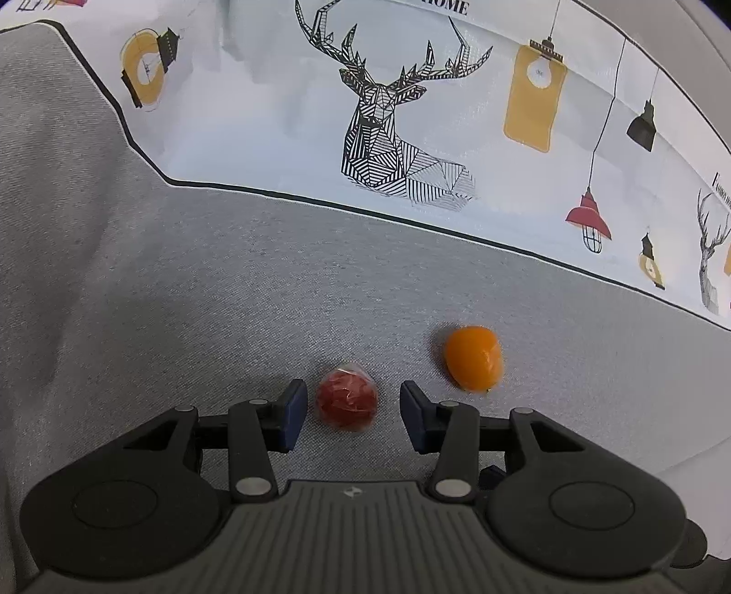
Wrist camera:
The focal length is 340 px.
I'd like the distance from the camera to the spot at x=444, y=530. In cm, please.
~4.9 centimeters
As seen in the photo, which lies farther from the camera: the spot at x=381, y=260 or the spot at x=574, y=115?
the spot at x=574, y=115
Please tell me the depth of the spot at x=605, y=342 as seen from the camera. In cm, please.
~24.9 centimeters
